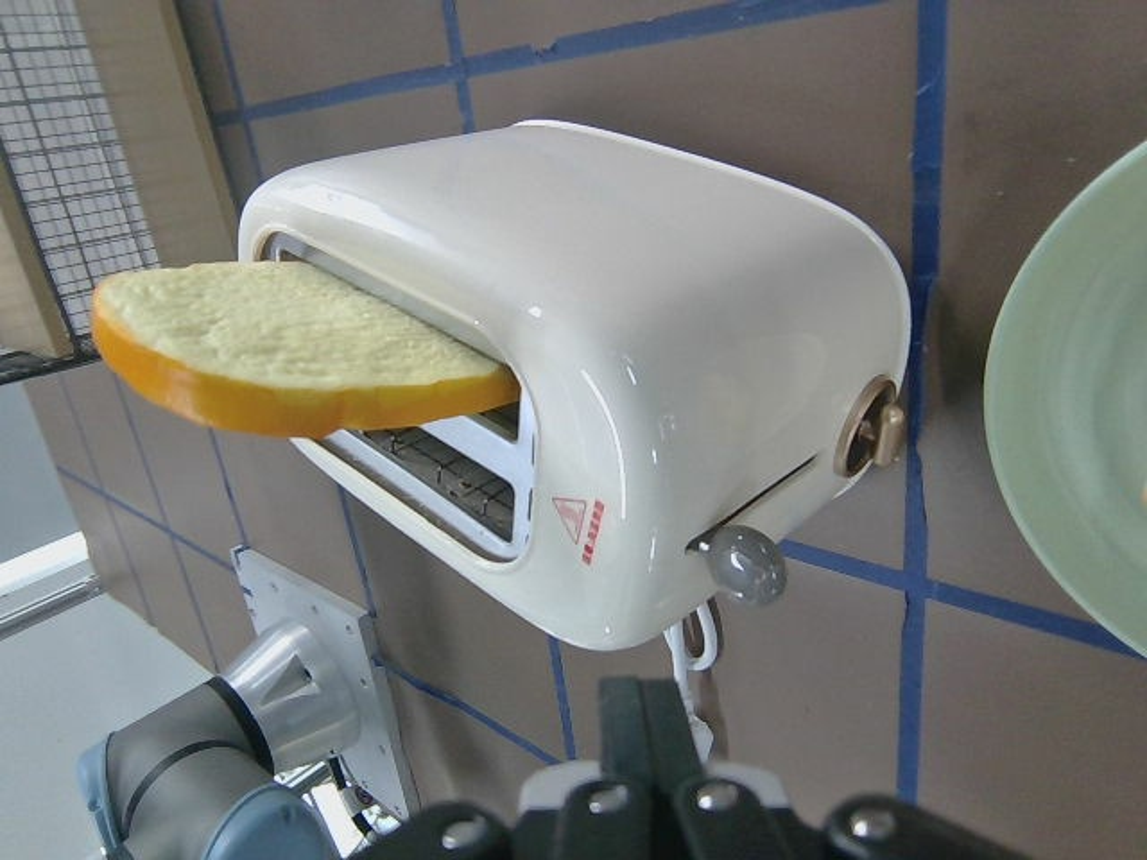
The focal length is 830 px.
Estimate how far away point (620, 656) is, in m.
0.53
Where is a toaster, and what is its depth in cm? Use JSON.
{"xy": [694, 321], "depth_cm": 23.1}
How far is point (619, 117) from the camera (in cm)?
38.2
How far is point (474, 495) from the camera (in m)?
0.30
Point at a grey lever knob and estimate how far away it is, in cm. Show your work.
Pixel: (746, 563)
Endpoints: (714, 531), (778, 595)
Apparent span = sqrt((778 - 714)^2 + (595 - 531)^2) = 91 px
True span ≈ 2.5 cm
Depth = focal length * true span / apparent span = 830 * 2.5 / 91 = 22.8 cm
